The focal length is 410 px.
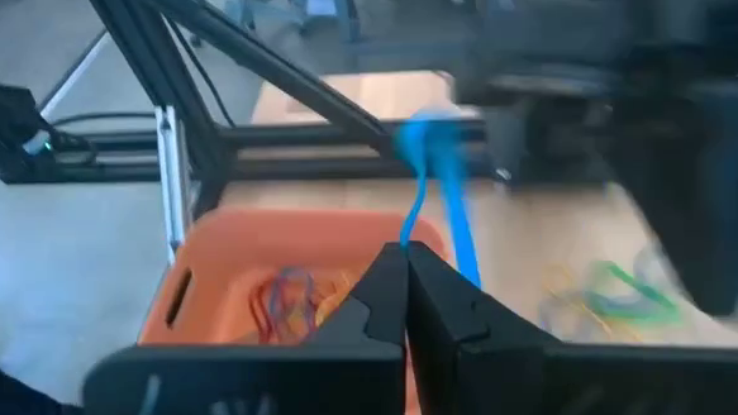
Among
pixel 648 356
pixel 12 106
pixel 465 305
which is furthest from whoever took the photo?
pixel 12 106

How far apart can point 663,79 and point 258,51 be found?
0.290 meters

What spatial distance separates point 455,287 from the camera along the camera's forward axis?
80mm

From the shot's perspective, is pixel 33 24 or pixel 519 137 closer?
pixel 519 137

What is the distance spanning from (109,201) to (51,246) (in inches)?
2.87

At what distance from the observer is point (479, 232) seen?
389mm

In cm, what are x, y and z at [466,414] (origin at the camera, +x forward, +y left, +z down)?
(5.9, -1.4, 2.9)

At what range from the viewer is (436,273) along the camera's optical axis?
0.086 meters

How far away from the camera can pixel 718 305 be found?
144mm

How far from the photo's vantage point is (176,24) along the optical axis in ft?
1.067

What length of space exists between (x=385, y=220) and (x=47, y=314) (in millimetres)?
337

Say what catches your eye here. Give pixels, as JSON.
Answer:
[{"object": "blue rubber band", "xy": [448, 192]}]

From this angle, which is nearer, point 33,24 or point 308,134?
point 308,134

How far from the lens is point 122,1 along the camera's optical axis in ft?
0.974

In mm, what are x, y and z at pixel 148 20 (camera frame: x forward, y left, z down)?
(316, 174, -148)

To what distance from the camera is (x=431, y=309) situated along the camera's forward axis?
73 mm

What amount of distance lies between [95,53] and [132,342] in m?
2.785

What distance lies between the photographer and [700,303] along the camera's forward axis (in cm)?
14.9
